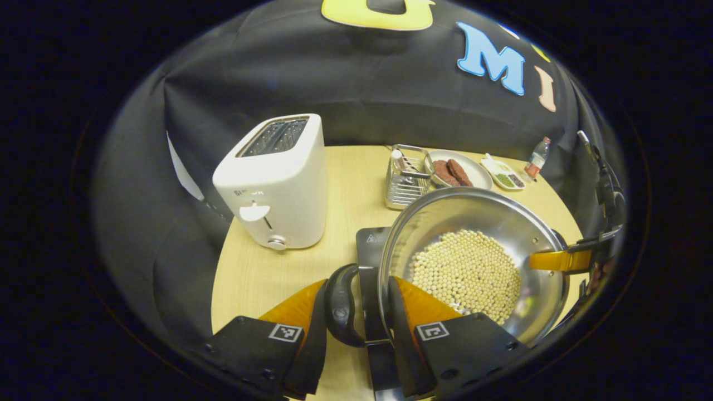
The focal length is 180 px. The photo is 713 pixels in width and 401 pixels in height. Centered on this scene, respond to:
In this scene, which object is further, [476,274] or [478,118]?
[478,118]

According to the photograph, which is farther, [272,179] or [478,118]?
[478,118]

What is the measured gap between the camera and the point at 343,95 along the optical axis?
0.40m

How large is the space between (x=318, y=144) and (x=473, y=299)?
34.4cm

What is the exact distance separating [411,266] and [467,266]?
0.285 ft

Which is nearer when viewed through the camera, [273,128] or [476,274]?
[476,274]

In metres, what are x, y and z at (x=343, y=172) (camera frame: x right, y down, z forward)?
(-0.034, -0.087, 0.443)

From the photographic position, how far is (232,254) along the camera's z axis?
27.1cm

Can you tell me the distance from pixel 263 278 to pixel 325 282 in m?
0.18

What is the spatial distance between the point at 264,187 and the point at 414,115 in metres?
0.49

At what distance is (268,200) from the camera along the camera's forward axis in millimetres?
191

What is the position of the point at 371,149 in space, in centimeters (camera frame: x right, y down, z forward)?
(4.6, -18.8, 52.7)

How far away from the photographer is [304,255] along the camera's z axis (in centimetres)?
28.3

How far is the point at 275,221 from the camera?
22.0 centimetres

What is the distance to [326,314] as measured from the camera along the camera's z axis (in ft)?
0.31

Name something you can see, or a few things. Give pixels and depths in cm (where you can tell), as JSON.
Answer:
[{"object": "white toaster", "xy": [273, 184], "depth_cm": 17.7}, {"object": "black induction cooktop", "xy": [369, 243], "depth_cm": 24.8}, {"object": "wire basket", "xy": [405, 181]}, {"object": "steel pot", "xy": [473, 223], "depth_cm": 23.7}]

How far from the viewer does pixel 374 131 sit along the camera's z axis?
1.650ft

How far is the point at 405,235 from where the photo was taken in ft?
0.62
